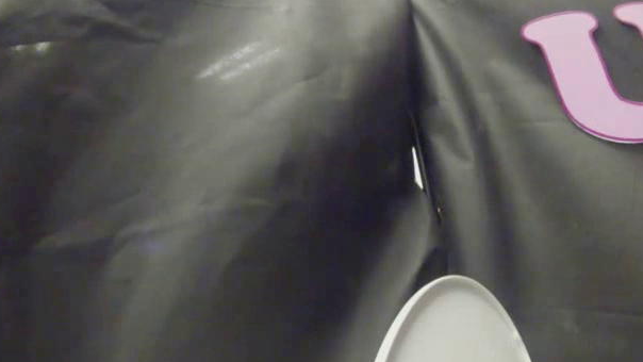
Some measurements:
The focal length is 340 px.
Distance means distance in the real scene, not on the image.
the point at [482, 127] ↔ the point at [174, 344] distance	57 cm
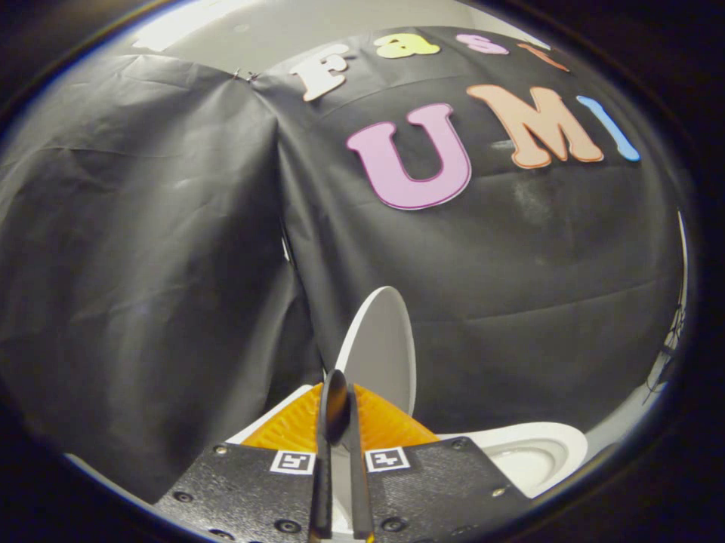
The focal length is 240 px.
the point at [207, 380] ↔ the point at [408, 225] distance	56 cm
